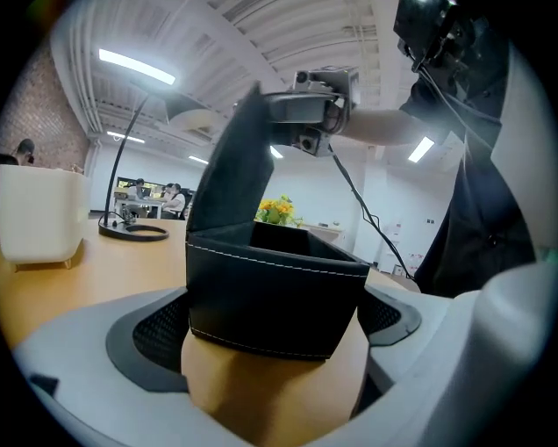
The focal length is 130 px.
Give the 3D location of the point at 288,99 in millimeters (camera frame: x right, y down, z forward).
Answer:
(8, -107, 89)

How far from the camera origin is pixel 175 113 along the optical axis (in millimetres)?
233

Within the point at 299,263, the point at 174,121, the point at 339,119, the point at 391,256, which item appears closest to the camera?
the point at 299,263

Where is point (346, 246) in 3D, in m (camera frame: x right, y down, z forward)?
(1.736, 0.598, 3.218)

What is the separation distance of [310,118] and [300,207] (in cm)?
372.6

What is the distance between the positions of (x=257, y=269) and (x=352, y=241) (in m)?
3.609

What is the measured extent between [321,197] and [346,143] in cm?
156.8

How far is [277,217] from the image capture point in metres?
0.427

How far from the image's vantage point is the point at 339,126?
0.147 metres

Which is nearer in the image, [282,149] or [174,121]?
[174,121]

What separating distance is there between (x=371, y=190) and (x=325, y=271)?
3.526 meters

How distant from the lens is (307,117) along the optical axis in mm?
107

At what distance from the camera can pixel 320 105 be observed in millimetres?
102

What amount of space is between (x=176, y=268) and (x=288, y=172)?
4.163 meters

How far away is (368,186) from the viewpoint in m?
2.782

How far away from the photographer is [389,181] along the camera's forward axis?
2.561 m

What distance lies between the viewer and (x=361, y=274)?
3.33 inches

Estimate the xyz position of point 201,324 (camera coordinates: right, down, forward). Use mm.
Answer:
(-69, 91, 92)

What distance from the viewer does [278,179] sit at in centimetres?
411.7

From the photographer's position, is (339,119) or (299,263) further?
(339,119)

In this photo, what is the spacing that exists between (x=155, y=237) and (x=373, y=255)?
144.17 inches

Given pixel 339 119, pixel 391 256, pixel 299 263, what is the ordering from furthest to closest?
pixel 391 256 → pixel 339 119 → pixel 299 263
